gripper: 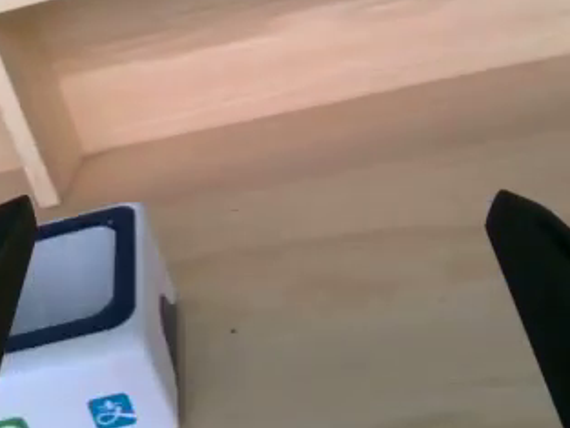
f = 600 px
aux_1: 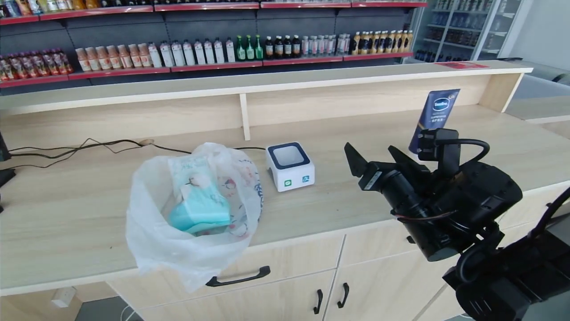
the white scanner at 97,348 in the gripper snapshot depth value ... 23.5 cm
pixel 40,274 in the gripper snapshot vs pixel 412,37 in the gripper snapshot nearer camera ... pixel 40,274 in the gripper snapshot
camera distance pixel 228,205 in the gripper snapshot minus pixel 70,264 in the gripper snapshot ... 15.7 cm
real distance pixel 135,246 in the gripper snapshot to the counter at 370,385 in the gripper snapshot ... 12.8 cm
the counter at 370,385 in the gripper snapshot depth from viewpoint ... 27.1 cm
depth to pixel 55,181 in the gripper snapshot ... 49.2 cm
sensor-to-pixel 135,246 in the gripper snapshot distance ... 28.4 cm
